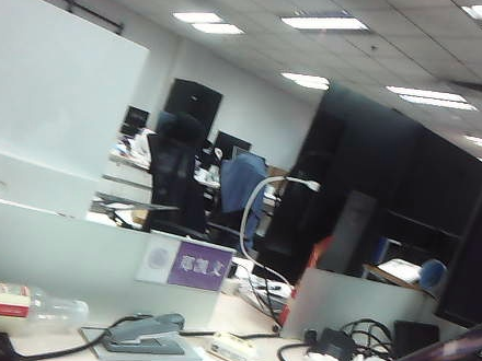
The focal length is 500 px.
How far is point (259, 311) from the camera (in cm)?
121.1
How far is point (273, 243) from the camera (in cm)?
123.9
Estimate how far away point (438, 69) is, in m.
5.755
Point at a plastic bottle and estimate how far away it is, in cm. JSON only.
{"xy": [15, 309], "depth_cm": 65.4}
